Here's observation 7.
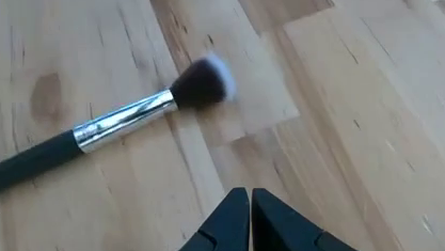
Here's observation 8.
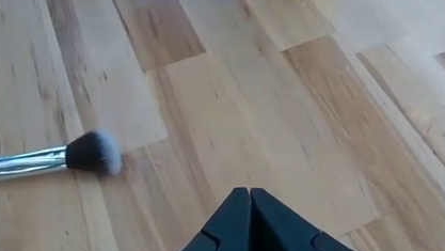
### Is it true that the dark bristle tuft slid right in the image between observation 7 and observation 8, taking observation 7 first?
No

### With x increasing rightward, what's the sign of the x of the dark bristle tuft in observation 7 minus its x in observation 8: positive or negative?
Positive

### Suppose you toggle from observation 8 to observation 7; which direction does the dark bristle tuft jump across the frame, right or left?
Right

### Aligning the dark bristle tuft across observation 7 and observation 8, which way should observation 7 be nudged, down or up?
Down

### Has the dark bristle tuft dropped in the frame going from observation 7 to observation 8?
Yes

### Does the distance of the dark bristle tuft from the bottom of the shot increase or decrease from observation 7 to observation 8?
Decrease

